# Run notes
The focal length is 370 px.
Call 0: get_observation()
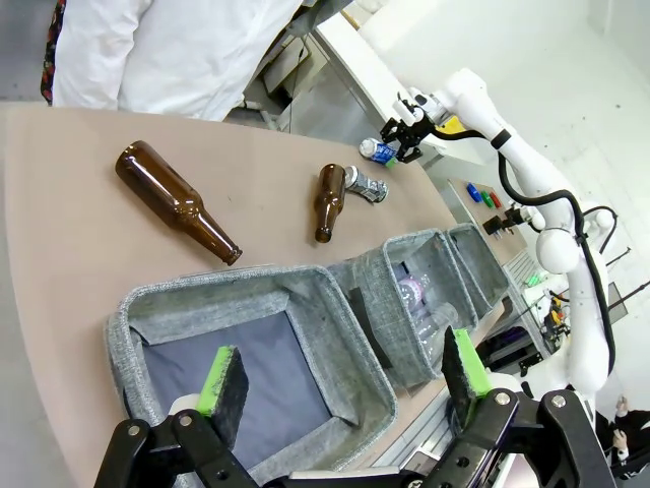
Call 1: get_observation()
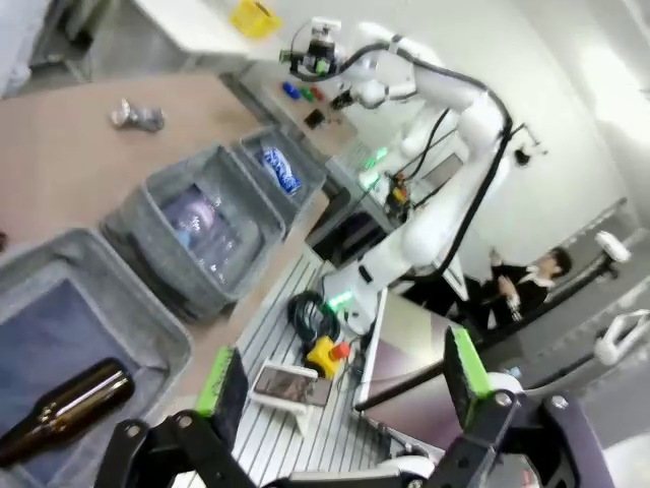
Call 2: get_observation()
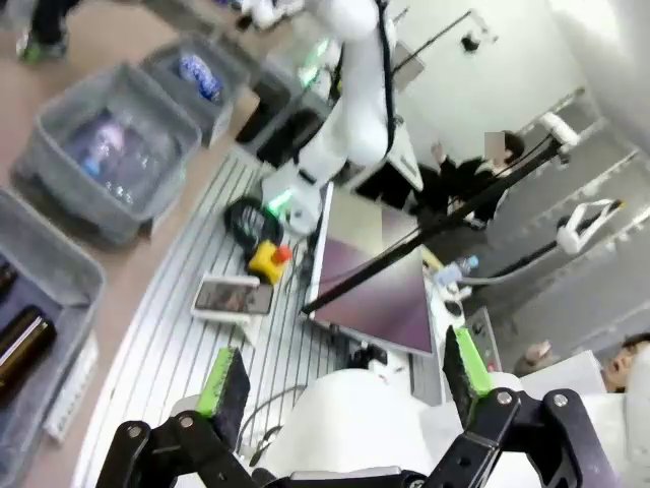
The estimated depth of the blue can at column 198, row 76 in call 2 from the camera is 33.0 inches.
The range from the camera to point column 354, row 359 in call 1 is 40.1 inches.
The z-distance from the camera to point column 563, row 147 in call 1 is 115.3 inches.
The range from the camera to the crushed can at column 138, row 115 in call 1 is 25.0 inches.
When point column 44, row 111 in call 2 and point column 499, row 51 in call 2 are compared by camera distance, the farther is point column 499, row 51 in call 2.
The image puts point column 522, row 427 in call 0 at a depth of 3.5 inches.
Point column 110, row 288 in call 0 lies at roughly 13.4 inches from the camera.
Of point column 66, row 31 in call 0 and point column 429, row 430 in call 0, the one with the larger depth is point column 429, row 430 in call 0.
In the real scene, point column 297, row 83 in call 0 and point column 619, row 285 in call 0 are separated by 128.8 inches, point to point.
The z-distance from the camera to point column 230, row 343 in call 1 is 21.9 inches.
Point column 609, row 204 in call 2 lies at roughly 43.4 inches from the camera.
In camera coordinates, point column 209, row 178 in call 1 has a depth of 27.7 inches.
